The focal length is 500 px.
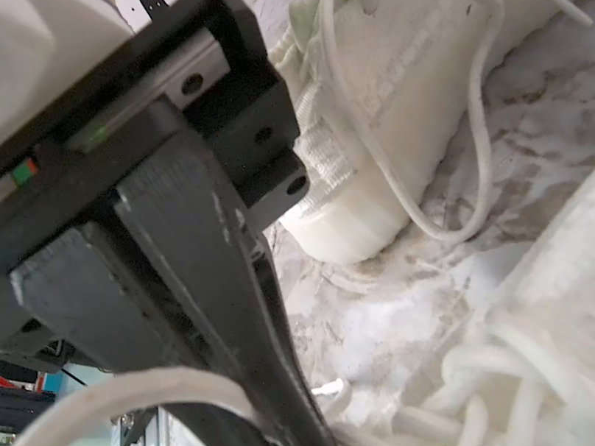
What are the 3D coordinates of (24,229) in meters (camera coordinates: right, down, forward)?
(-0.055, 0.001, 0.098)

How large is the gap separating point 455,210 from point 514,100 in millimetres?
43

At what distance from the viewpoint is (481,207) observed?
18.3 centimetres

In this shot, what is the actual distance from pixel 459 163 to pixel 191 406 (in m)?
0.154

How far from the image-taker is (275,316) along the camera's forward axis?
0.335 feet

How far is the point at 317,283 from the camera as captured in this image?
26.8 centimetres

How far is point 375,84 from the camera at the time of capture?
0.616ft

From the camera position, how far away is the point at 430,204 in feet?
0.700

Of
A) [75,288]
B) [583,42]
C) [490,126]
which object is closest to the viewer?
[75,288]

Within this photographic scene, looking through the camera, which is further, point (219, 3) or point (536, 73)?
point (536, 73)

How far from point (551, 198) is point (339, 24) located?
0.094 m

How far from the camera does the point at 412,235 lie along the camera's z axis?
218 millimetres

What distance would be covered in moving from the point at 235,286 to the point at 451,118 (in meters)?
0.139

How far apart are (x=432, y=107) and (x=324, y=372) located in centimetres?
12.3

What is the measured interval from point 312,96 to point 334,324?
0.349 feet

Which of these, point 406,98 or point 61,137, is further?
point 406,98

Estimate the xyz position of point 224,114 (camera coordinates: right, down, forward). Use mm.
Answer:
(-18, -24, 123)

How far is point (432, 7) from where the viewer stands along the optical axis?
0.589 feet

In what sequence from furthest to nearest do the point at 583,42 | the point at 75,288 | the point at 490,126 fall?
the point at 490,126 > the point at 583,42 > the point at 75,288

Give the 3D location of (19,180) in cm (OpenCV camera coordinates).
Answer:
(-5.8, -0.8, 10.3)

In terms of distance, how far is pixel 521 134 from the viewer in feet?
0.614

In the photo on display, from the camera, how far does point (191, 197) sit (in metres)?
0.096

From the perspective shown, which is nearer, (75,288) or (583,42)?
(75,288)
